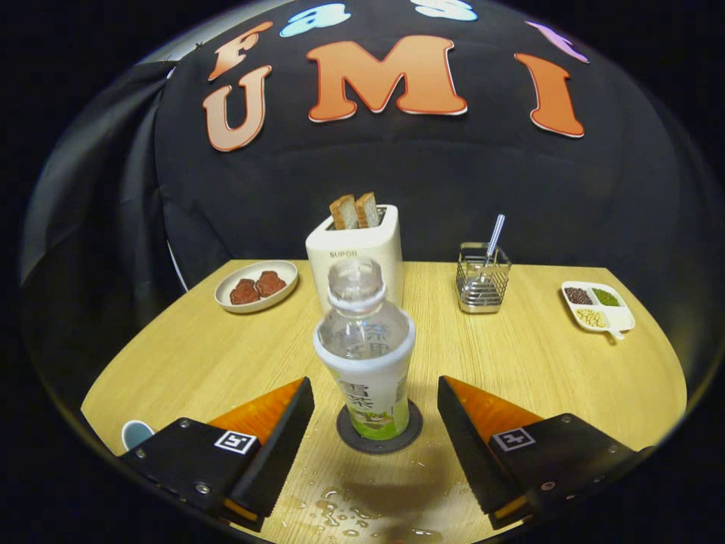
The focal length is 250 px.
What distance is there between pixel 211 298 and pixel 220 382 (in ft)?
0.976

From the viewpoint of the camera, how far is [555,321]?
309mm

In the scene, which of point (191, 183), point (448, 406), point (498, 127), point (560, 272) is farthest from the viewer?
point (191, 183)

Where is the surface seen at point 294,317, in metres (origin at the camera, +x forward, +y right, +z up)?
(0.410, -0.117, -0.089)

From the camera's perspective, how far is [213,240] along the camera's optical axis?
31.67 inches

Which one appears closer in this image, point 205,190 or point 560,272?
point 560,272

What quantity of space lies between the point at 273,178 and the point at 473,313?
598mm

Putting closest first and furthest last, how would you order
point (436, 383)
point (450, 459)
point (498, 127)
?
point (450, 459) → point (436, 383) → point (498, 127)

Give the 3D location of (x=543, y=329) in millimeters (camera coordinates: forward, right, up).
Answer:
(300, 280, -101)

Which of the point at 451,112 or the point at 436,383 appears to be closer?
the point at 436,383

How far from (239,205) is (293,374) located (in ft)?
2.044

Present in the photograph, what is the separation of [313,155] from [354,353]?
55.1 centimetres

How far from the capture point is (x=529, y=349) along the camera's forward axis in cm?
27.4

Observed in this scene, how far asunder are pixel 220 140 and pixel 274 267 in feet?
1.710

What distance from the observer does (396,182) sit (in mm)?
497

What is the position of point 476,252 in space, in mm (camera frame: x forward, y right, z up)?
(402, 200, 41)

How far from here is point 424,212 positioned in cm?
51.6

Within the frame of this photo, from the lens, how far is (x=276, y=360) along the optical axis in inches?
12.50

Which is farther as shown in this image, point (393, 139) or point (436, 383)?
point (393, 139)

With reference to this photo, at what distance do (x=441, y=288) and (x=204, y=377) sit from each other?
44.7cm

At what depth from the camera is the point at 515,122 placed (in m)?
0.340

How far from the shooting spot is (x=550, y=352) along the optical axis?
0.256 m

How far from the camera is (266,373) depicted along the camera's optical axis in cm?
29.4
